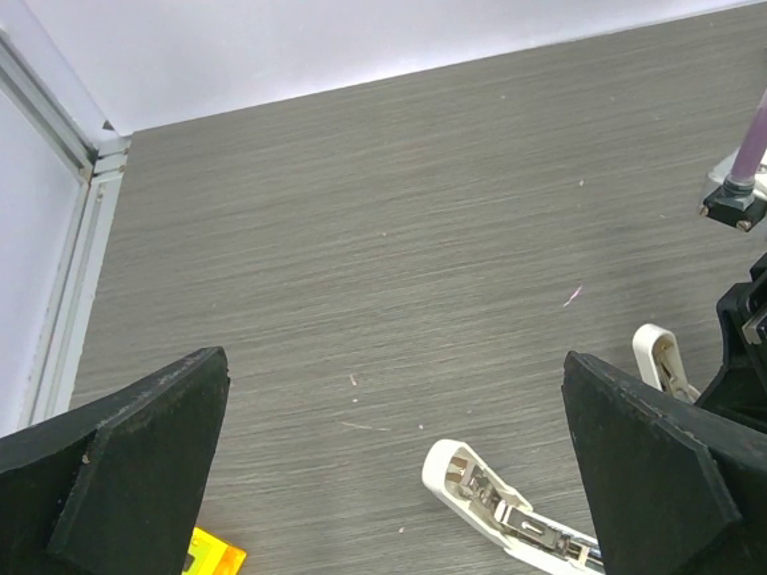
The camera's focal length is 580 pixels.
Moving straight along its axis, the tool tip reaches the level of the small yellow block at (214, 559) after 2.0 centimetres.
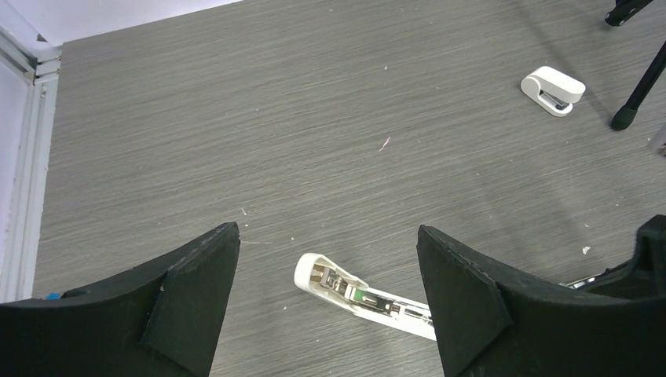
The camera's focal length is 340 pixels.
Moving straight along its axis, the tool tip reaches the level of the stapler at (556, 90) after 26.1 centimetres.
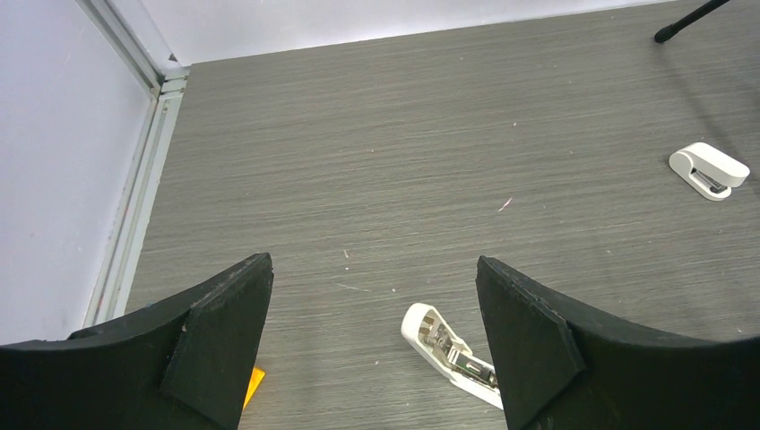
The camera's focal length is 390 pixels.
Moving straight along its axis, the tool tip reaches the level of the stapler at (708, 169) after 21.2 centimetres.
